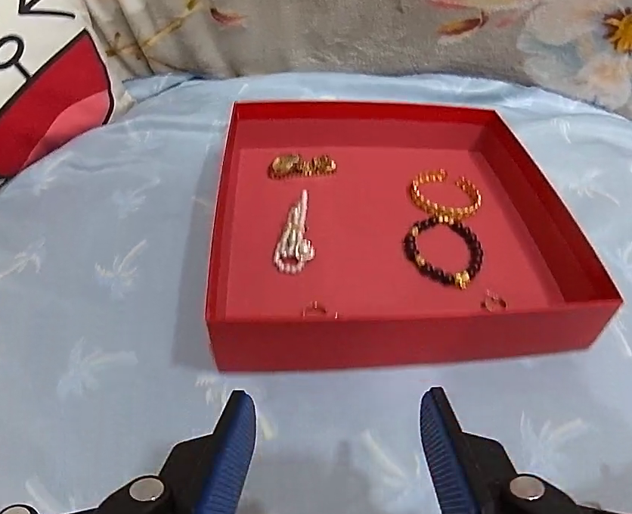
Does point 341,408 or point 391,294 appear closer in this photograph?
point 341,408

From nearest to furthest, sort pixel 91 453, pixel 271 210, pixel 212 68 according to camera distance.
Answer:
1. pixel 91 453
2. pixel 271 210
3. pixel 212 68

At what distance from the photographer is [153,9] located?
46.3 centimetres

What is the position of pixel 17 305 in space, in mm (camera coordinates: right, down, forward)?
(-208, 31, 273)

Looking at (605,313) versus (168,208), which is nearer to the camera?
(605,313)

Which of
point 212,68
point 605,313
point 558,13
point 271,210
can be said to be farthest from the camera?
point 212,68

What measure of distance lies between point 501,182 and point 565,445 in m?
0.25

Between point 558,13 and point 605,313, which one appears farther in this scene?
point 558,13

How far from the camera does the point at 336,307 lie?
290 millimetres

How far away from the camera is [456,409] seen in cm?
23.8

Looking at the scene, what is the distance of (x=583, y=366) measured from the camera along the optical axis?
260mm

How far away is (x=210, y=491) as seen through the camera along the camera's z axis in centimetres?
7.9

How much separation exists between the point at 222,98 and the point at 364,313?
0.30 metres

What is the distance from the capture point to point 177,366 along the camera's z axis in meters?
0.25

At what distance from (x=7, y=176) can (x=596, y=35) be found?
633 mm

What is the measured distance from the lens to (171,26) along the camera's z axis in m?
0.48

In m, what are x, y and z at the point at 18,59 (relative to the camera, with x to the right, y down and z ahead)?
(-0.276, -0.185, 0.338)

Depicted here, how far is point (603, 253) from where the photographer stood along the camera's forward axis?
0.34m

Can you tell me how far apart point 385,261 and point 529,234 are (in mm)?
130

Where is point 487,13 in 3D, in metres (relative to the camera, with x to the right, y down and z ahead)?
(0.182, -0.266, 0.430)

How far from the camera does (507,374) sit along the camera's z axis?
0.26m

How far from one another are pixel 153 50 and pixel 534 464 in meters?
0.56

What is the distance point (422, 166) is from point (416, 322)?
0.728 feet
